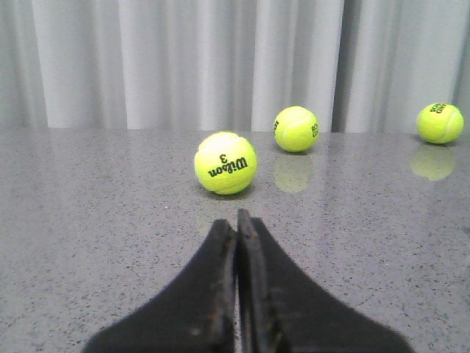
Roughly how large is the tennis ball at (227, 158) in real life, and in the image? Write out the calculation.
Actual span ~ 6.5 cm
Opposite edges: (211, 190), (239, 136)
Span in pixels = sqrt((239 - 211)**2 + (190 - 136)**2) = 61 px
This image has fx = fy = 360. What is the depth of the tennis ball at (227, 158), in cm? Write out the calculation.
Depth = focal length * actual span / span in pixels = 360 * 6.5 / 61 = 38.4 cm
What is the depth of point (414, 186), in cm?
42.8
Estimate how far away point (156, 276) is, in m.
0.262
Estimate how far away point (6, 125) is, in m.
0.678
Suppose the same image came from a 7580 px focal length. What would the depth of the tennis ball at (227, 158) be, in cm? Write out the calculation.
Depth = focal length * actual span / span in pixels = 7580 * 6.5 / 61 = 807.7 cm
